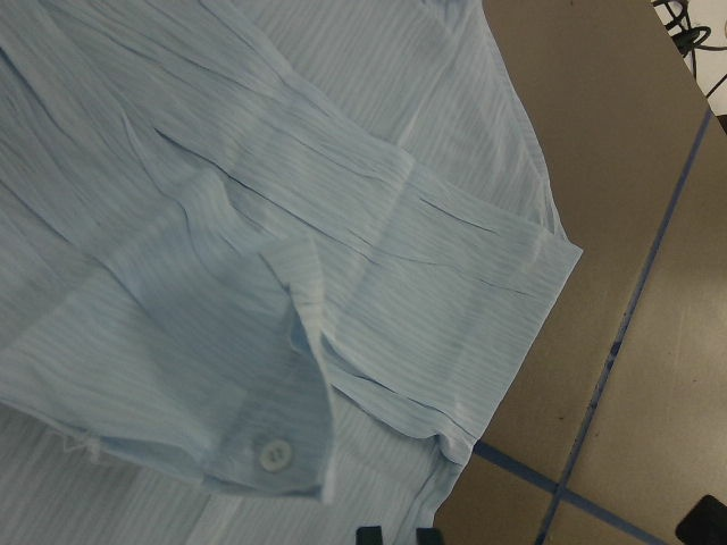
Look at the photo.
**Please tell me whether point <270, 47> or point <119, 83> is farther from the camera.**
point <270, 47>

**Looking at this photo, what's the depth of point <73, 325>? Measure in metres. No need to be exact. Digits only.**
0.22

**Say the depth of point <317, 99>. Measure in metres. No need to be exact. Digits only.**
0.28

